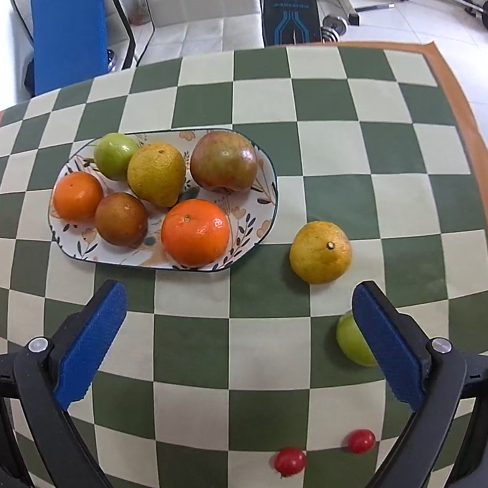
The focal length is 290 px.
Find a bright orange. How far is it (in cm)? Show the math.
Position in the image: (194, 229)
Endpoints: (172, 256), (220, 208)
Size in the image = √((220 − 172)² + (256 − 208)²) = 68 px
Physical size ≈ 6.0 cm
Distance = focal length × physical size ÷ size in the image = 290 × 6.0 ÷ 68 = 25.6 cm
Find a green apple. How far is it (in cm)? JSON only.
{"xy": [349, 338], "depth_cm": 22.1}
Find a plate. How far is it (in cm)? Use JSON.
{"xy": [252, 210], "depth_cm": 29.6}
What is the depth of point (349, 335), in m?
0.222
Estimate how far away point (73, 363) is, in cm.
6.5
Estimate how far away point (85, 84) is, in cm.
42.1
